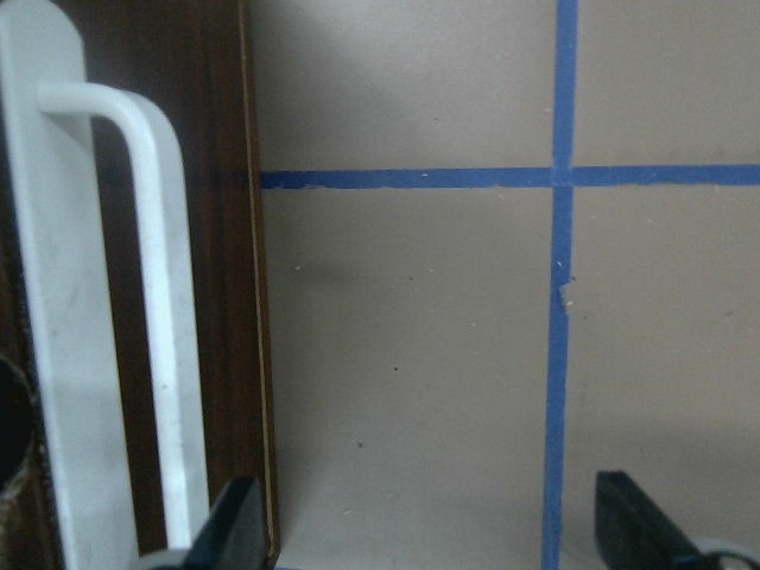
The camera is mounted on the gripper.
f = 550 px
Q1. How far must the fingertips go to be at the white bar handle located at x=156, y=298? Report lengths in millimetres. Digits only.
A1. 91

